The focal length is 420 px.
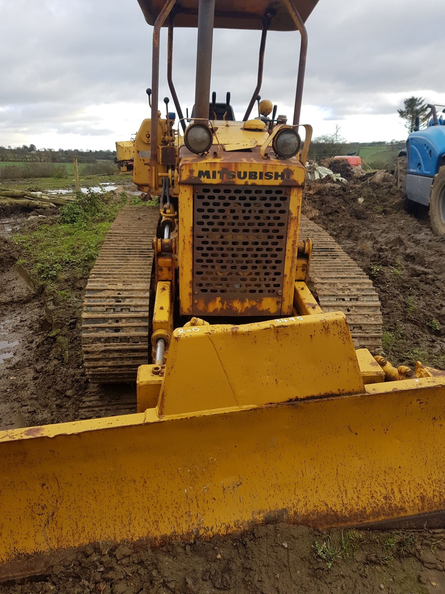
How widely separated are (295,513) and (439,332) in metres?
3.94

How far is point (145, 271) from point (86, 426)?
2.17m

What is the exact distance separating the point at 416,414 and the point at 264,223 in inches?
64.7

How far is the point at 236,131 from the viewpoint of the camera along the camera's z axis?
3773 millimetres

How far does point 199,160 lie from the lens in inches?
117

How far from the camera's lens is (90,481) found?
7.41 ft

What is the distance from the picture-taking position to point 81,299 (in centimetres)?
583

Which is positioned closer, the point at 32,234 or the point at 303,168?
the point at 303,168

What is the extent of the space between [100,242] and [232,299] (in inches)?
228

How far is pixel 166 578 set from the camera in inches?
83.7

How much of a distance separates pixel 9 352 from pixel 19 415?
146cm

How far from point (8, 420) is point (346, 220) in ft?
29.8

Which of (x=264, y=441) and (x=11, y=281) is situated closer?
(x=264, y=441)

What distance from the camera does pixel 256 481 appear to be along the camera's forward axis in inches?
94.3

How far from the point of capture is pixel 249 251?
320 centimetres

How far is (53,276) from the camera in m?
6.84

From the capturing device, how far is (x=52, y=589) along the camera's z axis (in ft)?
6.82

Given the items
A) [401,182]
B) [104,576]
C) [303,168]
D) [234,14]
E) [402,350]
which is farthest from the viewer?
[401,182]

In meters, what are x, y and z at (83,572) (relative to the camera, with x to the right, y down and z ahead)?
(-0.72, 1.42, 2.15)

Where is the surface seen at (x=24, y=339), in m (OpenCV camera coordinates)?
(-2.55, 0.55, 5.38)

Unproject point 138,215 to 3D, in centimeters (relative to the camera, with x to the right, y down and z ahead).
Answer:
(-138, -134, 687)

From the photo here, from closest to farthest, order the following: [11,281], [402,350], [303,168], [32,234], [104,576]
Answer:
[104,576], [303,168], [402,350], [11,281], [32,234]

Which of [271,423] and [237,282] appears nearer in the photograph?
[271,423]
